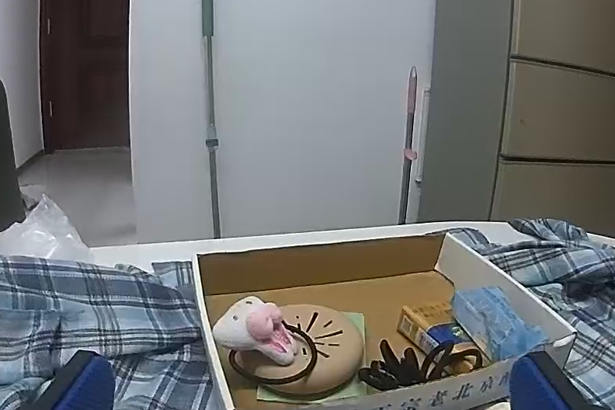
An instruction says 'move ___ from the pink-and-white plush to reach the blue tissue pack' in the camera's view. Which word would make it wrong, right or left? left
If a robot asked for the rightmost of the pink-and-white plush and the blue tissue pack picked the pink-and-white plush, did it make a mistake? yes
